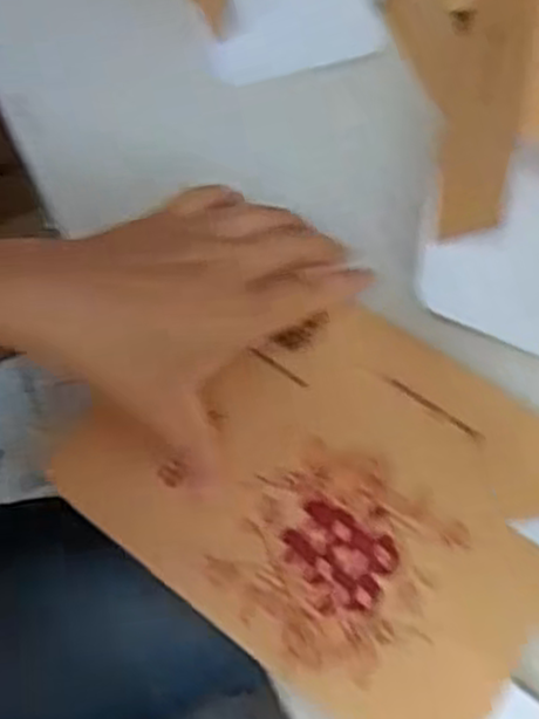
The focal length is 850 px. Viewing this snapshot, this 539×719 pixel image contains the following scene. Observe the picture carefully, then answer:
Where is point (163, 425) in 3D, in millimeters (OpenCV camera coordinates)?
(-44, 26, 357)

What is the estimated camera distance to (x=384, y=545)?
359 millimetres

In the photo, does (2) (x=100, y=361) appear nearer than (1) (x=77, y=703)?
Yes

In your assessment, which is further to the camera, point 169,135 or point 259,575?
point 169,135

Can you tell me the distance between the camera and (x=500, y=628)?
1.129 feet

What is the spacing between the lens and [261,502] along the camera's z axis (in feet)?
1.193

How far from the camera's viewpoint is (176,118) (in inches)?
19.01

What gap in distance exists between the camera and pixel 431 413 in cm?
38.1

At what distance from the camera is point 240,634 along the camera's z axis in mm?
348

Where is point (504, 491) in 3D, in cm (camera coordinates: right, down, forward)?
(9.6, 5.3, 36.9)

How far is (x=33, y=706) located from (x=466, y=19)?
453mm

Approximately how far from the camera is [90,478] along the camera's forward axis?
356mm

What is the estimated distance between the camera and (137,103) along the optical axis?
0.478 metres

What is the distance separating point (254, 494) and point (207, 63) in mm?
253

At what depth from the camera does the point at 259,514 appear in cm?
36.2

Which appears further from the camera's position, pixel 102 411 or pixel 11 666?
pixel 11 666

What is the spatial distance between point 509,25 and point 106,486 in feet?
0.879

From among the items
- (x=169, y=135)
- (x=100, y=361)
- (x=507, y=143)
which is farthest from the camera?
(x=169, y=135)

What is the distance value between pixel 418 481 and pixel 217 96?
24.9 centimetres

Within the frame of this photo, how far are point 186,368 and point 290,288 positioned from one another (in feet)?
0.193

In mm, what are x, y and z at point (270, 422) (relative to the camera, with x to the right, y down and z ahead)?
(0, 26, 374)

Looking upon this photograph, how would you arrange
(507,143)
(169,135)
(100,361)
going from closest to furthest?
(100,361)
(507,143)
(169,135)
